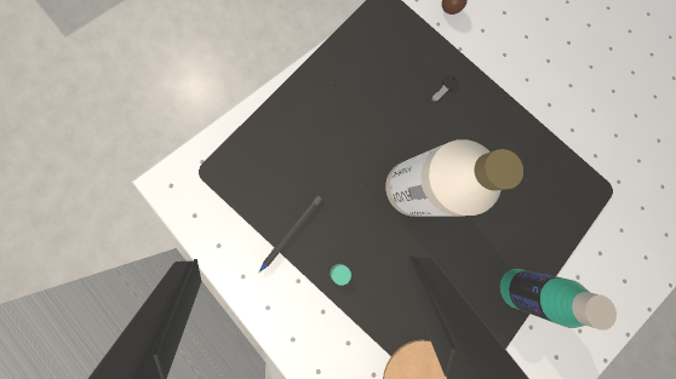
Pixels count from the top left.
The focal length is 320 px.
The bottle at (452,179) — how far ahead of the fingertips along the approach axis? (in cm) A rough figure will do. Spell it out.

Sixteen centimetres

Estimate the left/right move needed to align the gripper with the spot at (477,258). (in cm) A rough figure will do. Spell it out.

Twenty-one centimetres right

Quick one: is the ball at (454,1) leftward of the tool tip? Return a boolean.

False

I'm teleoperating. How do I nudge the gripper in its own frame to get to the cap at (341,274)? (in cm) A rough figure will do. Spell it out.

Five centimetres right, nineteen centimetres down, nineteen centimetres forward

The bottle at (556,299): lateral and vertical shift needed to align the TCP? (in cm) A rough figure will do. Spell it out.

Twenty-five centimetres right, eighteen centimetres down

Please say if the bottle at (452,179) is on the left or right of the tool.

Right

